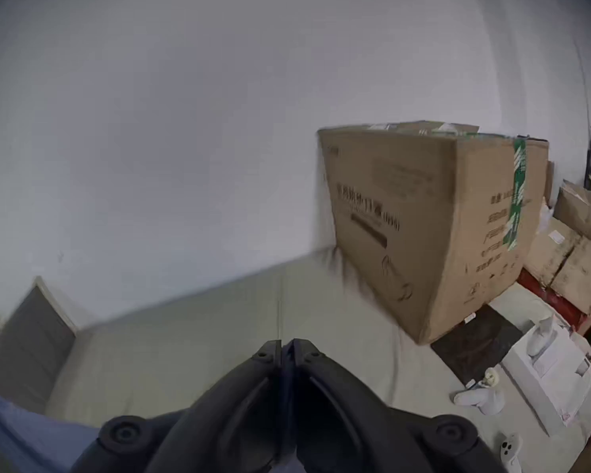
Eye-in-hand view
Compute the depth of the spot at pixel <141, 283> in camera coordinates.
approx. 824 mm

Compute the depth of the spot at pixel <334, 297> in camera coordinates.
approx. 735 mm

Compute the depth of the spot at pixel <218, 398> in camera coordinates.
approx. 58 mm

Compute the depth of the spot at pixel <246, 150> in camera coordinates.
approx. 751 mm

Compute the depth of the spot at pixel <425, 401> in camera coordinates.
approx. 360 mm

